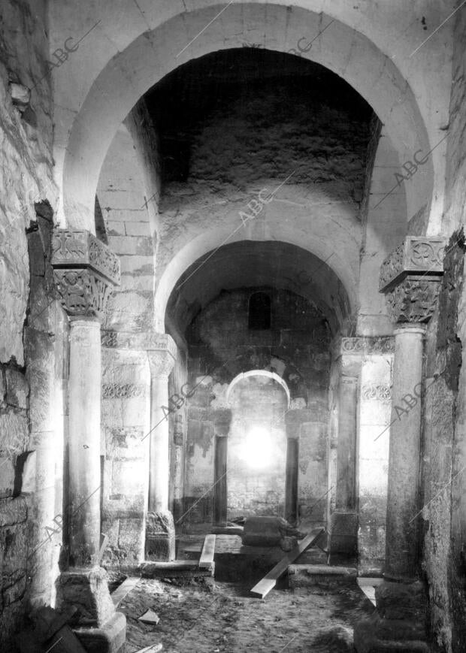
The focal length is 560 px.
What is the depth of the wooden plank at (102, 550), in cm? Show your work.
Edge pixels: (104, 533), (99, 563)
True size ~ 37.1 cm
Apparent size = sqrt((104 - 99)**2 + (563 - 533)**2) = 30 px
Depth = focal length * true size / apparent size = 560 * 37.1 / 30 = 692.5 cm
